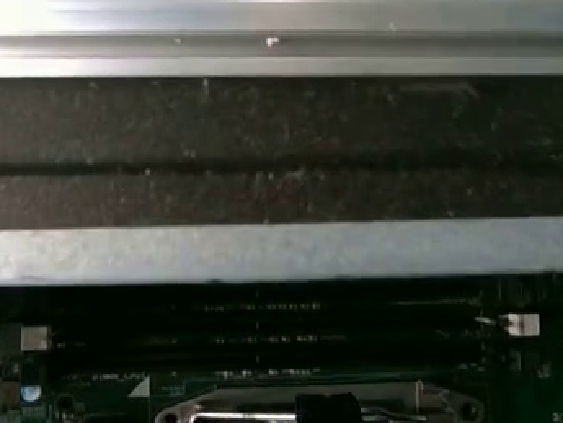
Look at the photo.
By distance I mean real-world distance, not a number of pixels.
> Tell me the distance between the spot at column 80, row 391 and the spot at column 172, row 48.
4.8 in
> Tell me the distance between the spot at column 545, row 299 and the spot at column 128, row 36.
6.7 in
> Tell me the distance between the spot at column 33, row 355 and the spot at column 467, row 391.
5.3 in
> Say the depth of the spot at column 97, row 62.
9.1 in
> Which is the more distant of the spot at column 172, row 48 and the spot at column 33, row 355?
The spot at column 172, row 48
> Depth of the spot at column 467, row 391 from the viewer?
8.3 in
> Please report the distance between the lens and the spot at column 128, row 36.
9.1 in
